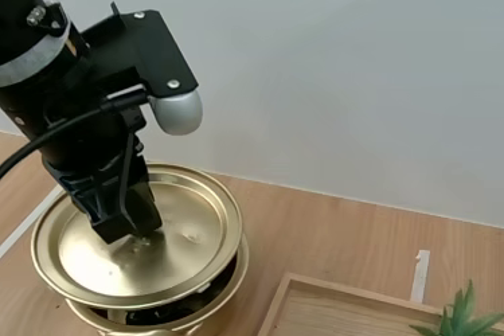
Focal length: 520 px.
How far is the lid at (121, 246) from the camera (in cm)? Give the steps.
Actual span ≈ 16.8 cm
Edge pixels: (40, 275), (236, 205)
Apparent span = √((236 - 40)² + (275 - 205)²) = 208 px
Distance from the camera = focal length · actual span / apparent span = 520 · 16.8 / 208 = 42.0 cm
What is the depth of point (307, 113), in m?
0.558
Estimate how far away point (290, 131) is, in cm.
58.1
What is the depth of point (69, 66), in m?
0.303
